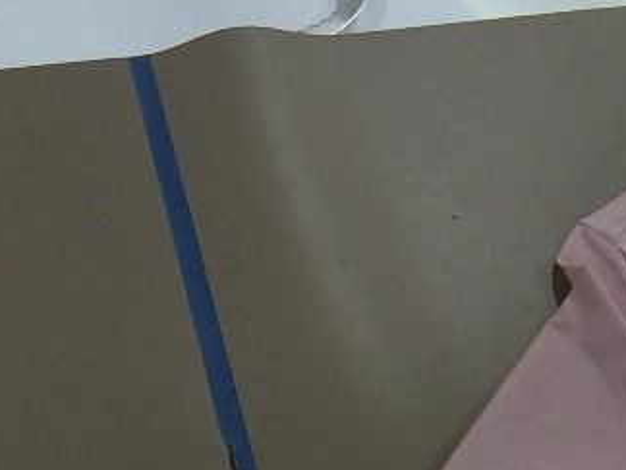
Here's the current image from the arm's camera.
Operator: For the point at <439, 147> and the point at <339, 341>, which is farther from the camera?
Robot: point at <439, 147>
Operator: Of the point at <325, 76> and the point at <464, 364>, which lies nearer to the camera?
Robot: point at <464, 364>
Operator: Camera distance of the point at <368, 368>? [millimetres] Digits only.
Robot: 356
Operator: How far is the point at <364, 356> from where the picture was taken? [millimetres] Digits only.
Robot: 359
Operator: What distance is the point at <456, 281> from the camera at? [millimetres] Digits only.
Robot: 386
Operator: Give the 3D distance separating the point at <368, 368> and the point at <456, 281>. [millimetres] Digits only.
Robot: 60
